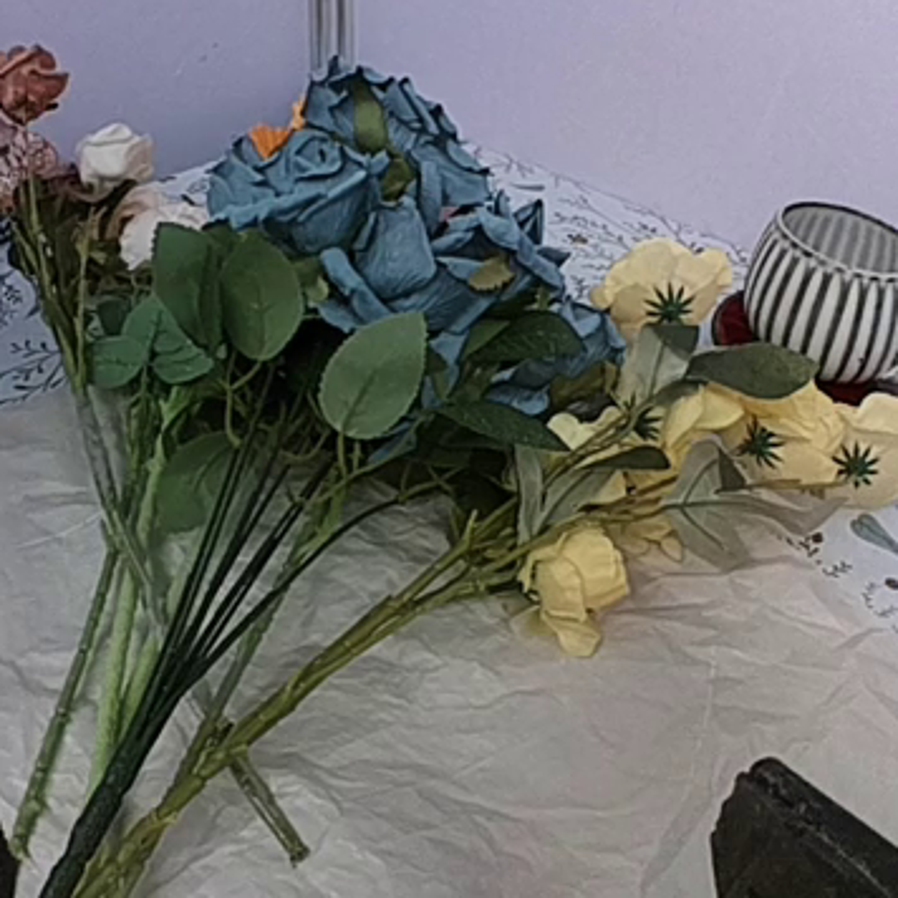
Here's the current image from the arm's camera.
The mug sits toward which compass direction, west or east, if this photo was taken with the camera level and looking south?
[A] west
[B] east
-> A
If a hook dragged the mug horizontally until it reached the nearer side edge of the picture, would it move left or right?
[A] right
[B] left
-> A
